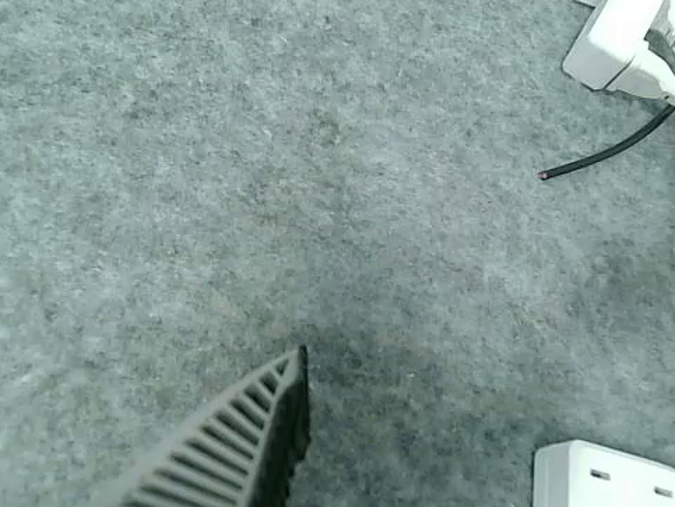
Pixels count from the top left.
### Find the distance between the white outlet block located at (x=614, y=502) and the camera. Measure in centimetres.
about 16.9 cm

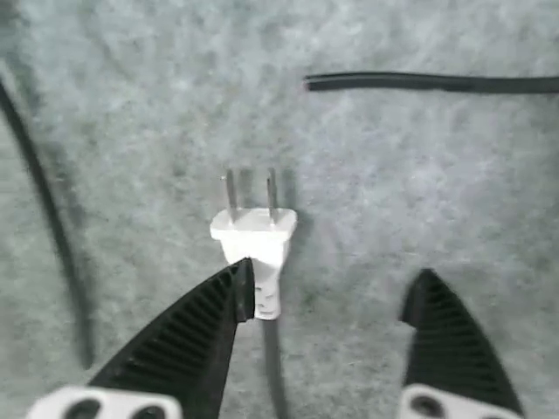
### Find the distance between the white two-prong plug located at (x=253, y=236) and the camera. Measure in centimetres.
about 11.3 cm

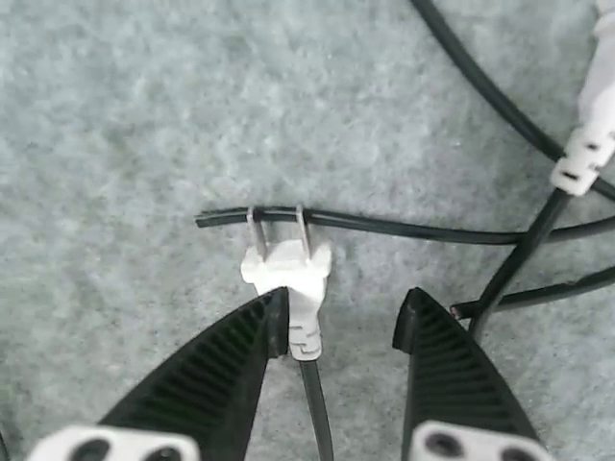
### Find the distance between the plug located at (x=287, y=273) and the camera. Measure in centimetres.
about 12.6 cm

